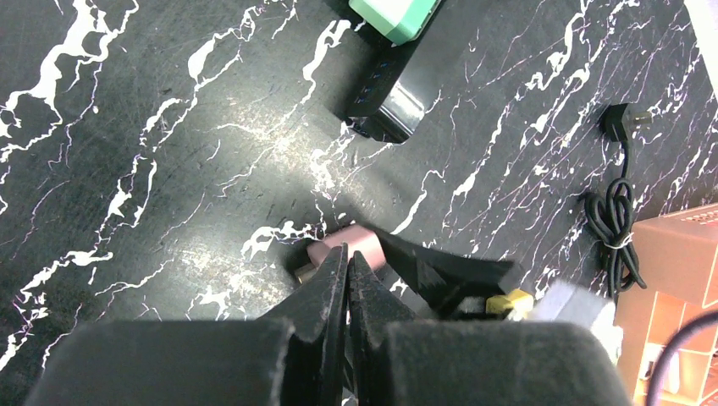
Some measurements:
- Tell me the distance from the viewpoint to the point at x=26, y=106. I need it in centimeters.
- 19.2 centimeters
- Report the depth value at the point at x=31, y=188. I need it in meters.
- 0.201 meters
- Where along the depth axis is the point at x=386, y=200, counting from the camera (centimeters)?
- 30.5 centimeters
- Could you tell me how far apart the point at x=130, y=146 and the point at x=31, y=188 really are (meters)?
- 0.055 meters
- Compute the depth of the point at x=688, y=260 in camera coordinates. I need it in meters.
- 0.437 meters
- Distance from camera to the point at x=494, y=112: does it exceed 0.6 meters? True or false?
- False
